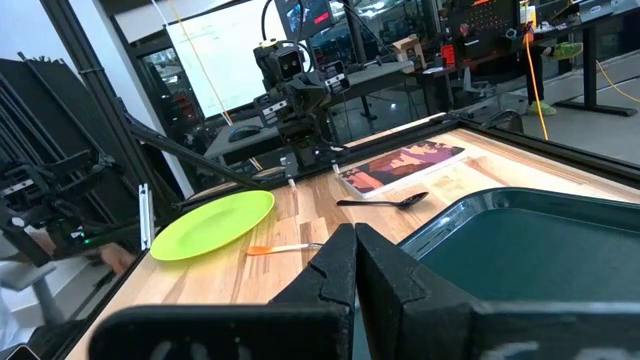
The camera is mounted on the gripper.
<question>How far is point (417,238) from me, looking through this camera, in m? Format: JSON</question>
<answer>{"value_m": 0.386}</answer>
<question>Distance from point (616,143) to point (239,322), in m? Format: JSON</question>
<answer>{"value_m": 2.983}</answer>
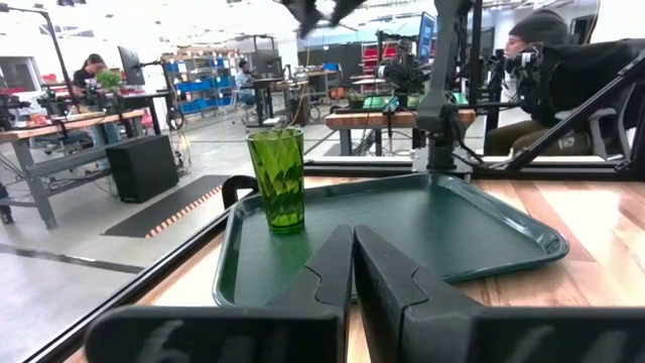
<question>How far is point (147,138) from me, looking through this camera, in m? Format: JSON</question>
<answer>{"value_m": 3.428}</answer>
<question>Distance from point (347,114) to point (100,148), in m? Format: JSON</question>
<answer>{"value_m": 2.837}</answer>
